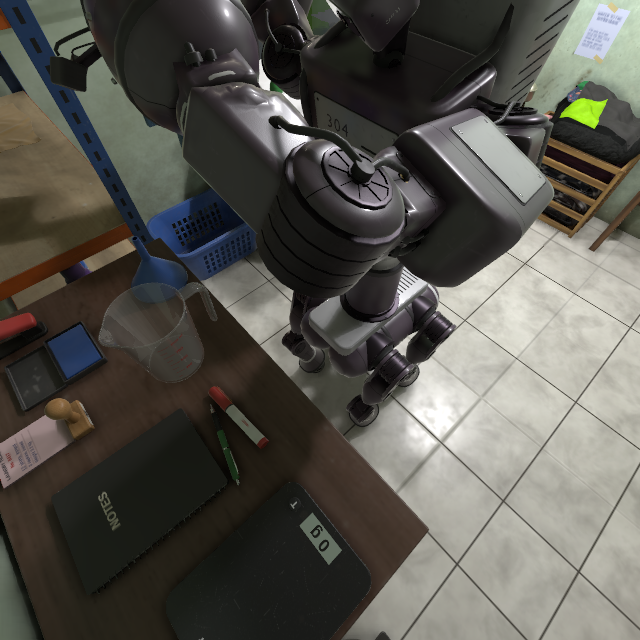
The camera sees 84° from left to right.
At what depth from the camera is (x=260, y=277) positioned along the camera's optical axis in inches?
78.78

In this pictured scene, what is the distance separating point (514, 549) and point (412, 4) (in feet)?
5.278

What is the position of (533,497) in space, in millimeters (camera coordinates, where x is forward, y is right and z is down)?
(1378, 837, 696)

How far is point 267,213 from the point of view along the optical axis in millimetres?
262

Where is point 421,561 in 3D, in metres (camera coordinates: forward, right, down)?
(1.263, 0.365, 0.868)

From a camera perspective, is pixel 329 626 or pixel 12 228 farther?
pixel 12 228

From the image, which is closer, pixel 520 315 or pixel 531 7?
pixel 531 7

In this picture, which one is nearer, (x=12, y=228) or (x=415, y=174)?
(x=415, y=174)

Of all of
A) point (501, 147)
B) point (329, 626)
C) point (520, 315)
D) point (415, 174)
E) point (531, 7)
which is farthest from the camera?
point (520, 315)

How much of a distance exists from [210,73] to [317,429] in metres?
0.490

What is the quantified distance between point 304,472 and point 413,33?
0.743 m

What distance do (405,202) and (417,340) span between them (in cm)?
102.3

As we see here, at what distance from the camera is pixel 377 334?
1.133m

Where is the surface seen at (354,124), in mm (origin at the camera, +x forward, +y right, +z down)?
(598, 59, -333)

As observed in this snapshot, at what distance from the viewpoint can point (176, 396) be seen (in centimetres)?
61.0

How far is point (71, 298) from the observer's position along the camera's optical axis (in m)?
0.727

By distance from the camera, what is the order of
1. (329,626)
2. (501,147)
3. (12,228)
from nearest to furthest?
1. (501,147)
2. (329,626)
3. (12,228)

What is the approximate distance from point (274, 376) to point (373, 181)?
1.474ft

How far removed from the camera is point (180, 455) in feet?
1.786

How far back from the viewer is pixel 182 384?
2.041 feet

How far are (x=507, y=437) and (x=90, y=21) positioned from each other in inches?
68.49

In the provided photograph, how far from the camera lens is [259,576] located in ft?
1.494

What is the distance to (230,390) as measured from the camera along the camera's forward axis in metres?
0.616
